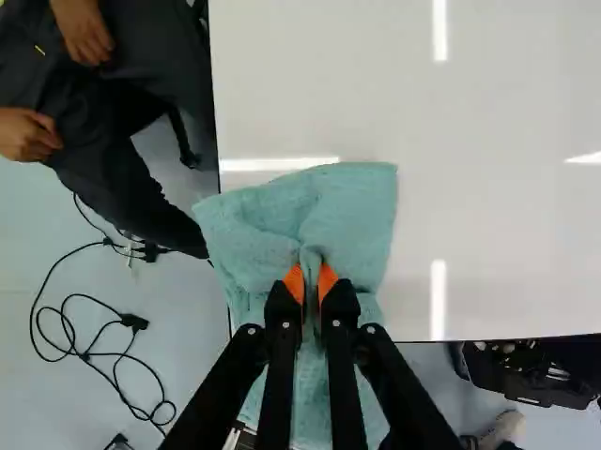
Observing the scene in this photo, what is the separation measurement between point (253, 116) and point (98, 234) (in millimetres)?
1311

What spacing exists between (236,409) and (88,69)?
64.1 centimetres

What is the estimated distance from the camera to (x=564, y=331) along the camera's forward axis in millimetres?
199

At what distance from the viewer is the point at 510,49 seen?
183 millimetres

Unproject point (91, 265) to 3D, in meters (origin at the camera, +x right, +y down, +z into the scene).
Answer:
(-1.079, 0.157, 1.084)

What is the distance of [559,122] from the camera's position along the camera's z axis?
18.5 centimetres

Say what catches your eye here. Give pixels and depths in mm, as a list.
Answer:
- towel (352, 211): 179 mm

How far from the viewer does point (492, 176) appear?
19.2 cm

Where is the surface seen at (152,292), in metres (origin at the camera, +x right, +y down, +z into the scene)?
(-0.758, 0.285, 1.072)

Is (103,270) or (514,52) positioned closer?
(514,52)

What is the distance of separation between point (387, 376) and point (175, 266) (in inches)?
45.91

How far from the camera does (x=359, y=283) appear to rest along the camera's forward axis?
0.188 metres

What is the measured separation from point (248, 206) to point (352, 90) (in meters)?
0.134

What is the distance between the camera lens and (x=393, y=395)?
0.312 ft

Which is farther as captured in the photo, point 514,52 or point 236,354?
point 514,52

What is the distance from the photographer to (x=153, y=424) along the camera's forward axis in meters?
1.150

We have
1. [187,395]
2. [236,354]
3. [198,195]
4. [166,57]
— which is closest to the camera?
[236,354]

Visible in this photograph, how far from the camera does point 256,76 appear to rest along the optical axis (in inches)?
7.64
